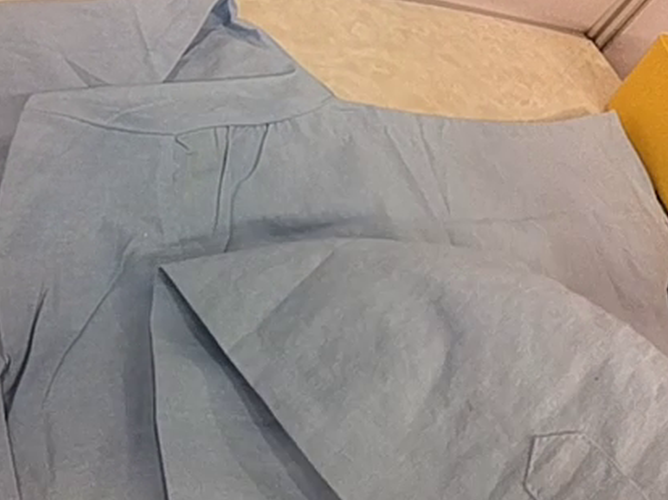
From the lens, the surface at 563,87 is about 60 cm away.
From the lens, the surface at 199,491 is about 23 cm away.
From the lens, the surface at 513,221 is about 42 cm away.
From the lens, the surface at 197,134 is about 32 cm away.
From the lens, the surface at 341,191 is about 36 cm away.
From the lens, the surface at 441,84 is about 48 cm away.
